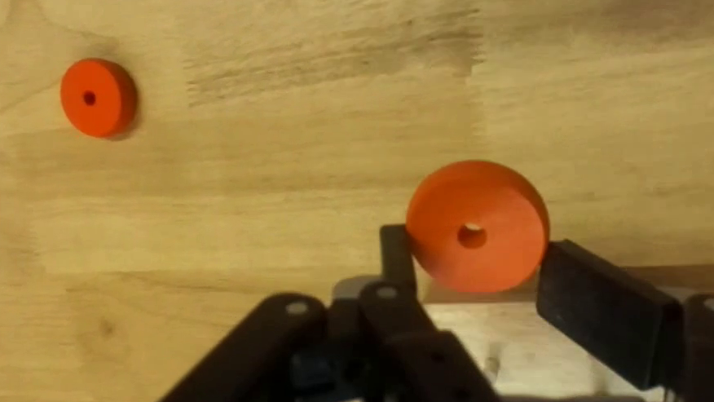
### Determine whether the spot at pixel (x=178, y=146) is positioned farther from the camera than the board near (x=513, y=345). (yes/no)
yes

### Now determine: the spot at pixel (x=159, y=139) or the spot at pixel (x=518, y=117), which is farther from the camera?
the spot at pixel (x=159, y=139)

### How far back from the lens is the spot at pixel (x=120, y=261)?
31.3 cm

